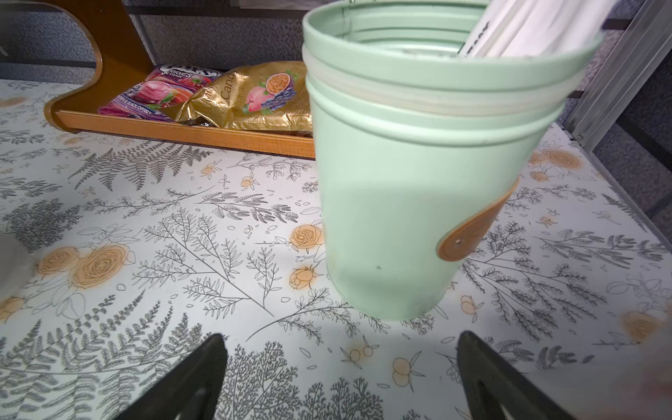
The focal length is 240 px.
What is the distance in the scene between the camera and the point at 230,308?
0.176 m

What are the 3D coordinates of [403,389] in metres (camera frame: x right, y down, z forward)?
(0.039, 0.100, 0.143)

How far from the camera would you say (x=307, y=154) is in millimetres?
280

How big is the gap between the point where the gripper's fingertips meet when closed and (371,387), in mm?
71

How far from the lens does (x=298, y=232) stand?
8.76 inches

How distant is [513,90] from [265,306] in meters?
0.181

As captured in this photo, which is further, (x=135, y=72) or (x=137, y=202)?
(x=135, y=72)

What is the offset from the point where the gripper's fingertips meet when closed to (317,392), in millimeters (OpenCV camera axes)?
(-14, 51, 47)

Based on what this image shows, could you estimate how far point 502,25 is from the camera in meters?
0.107

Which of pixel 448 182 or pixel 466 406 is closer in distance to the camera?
pixel 448 182

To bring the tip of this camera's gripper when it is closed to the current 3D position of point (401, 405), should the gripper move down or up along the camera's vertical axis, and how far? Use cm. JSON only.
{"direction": "down", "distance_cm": 5.5}

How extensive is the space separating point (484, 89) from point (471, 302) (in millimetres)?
159

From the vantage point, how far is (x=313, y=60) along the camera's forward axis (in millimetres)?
84

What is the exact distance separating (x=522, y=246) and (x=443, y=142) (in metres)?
0.194

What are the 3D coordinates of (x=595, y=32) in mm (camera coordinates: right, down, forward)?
(79, -52, 73)

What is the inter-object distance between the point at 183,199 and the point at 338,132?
0.767 ft

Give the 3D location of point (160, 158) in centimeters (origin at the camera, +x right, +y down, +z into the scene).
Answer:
(-23.2, -6.5, 30.4)

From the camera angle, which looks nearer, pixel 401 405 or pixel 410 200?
pixel 410 200

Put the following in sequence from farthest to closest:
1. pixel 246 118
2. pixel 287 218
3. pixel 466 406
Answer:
pixel 246 118 → pixel 287 218 → pixel 466 406

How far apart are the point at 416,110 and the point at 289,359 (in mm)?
155

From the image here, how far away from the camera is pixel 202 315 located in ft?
0.566

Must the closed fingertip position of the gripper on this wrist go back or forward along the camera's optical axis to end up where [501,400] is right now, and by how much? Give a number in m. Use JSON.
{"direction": "back", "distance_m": 0.023}

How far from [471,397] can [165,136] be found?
38.5cm

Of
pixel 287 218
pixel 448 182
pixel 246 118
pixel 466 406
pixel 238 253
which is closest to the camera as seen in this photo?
pixel 448 182

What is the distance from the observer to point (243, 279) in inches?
7.51

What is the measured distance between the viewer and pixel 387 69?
67 millimetres

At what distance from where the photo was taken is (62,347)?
160 millimetres
